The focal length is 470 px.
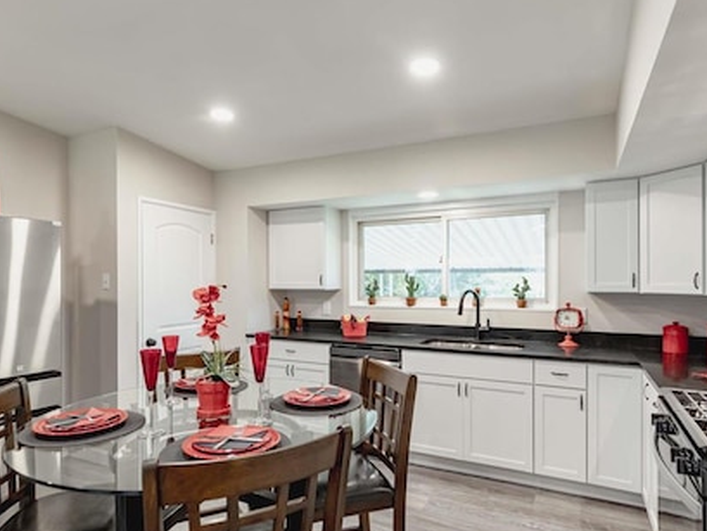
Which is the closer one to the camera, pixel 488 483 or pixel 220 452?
pixel 220 452

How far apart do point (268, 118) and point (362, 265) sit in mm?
1674

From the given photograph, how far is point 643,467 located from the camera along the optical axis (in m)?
2.68

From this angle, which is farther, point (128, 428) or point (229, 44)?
point (229, 44)

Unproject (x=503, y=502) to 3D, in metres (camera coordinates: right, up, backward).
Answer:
(0.93, -1.47, -2.87)

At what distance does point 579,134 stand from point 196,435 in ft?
9.56

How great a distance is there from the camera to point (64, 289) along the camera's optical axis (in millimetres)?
3588

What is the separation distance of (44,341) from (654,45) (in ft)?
10.6

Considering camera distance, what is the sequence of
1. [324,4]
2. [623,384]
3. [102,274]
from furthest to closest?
[102,274] > [623,384] > [324,4]

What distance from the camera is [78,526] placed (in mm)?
1460

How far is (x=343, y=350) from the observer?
146 inches

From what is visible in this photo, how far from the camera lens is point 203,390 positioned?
1814 mm

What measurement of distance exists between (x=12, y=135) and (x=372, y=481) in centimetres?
339

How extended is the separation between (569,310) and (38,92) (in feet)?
12.8

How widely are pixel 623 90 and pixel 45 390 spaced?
3.70 meters

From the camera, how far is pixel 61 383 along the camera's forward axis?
2814 mm

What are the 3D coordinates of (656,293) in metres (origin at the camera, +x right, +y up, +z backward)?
(1.98, -0.19, -3.14)

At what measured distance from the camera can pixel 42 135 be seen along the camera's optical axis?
3.51 meters

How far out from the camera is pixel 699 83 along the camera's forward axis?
5.90 ft

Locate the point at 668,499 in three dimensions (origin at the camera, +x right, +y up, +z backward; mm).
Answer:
(1147, -857, -1707)

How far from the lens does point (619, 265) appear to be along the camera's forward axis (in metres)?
3.24

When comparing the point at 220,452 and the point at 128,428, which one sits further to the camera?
the point at 128,428

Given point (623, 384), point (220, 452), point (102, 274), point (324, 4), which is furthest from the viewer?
point (102, 274)
